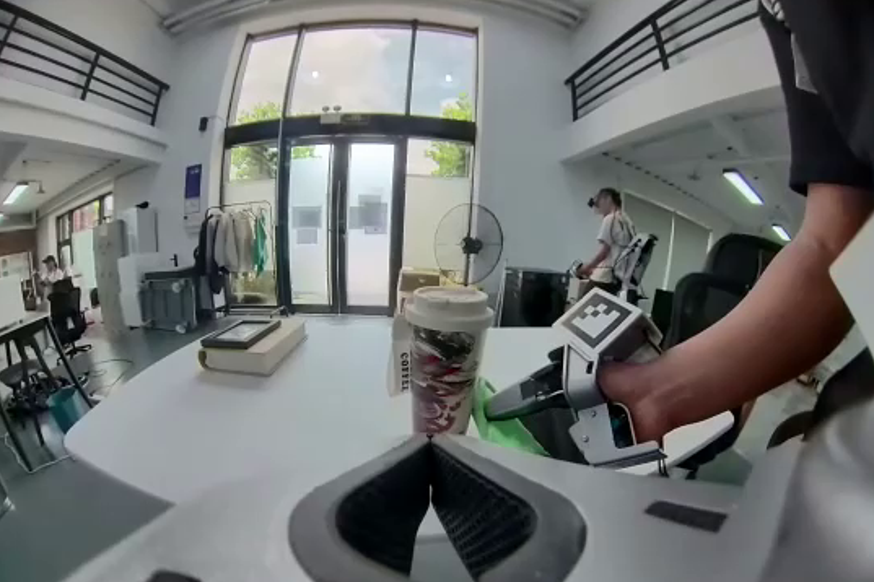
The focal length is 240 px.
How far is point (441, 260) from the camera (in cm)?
304.8
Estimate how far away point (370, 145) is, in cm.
287.5
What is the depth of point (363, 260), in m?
3.27
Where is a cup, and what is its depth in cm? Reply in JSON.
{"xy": [445, 363], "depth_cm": 22.6}
